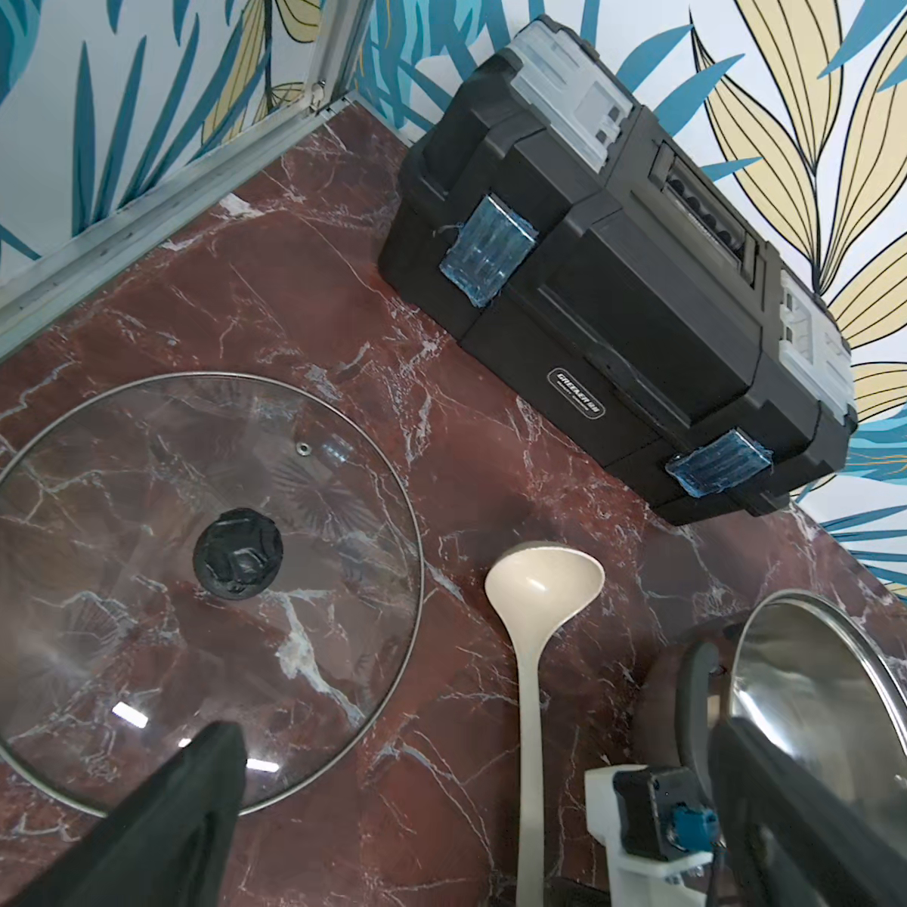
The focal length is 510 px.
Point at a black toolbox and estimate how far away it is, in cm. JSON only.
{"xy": [571, 247], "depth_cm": 35.1}
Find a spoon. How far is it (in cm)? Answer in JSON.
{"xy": [546, 577], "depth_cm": 37.4}
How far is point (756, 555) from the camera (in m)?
0.60
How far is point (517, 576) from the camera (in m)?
0.37
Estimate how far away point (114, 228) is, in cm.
39.1
